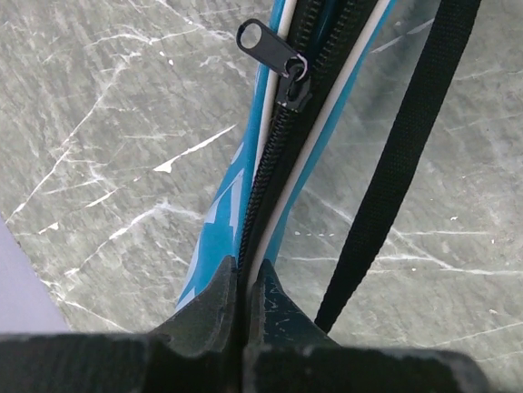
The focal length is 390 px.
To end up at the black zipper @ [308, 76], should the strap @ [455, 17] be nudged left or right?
left

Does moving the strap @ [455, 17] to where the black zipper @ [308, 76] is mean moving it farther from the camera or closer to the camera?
closer

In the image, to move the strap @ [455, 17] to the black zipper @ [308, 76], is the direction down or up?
down

